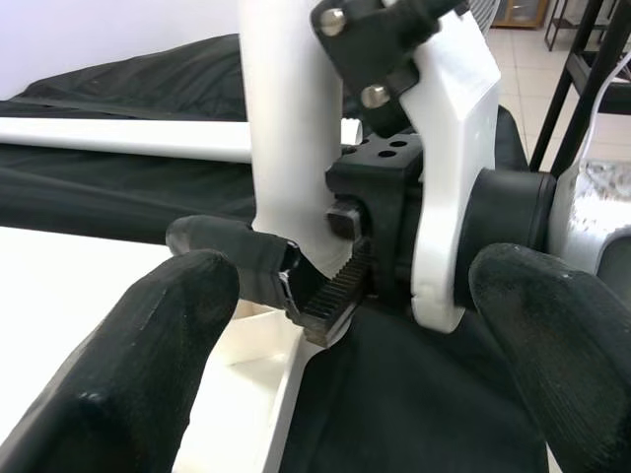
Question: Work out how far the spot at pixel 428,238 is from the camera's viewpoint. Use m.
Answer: 0.104 m

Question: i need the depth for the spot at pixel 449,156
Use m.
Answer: 0.097 m

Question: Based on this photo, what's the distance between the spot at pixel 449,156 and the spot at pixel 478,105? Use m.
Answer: 0.016 m

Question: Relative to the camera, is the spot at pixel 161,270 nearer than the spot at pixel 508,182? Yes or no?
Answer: Yes

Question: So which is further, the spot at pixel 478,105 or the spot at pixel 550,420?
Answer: The spot at pixel 478,105

